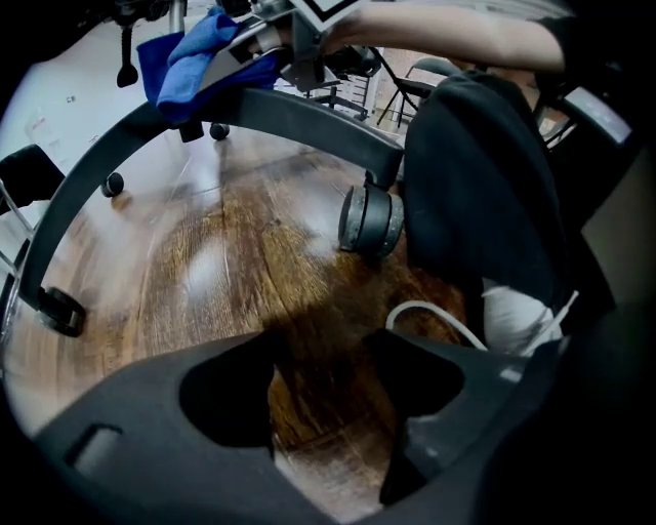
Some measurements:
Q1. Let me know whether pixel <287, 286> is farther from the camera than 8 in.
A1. no

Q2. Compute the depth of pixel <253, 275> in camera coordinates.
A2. It's 0.130 m away.

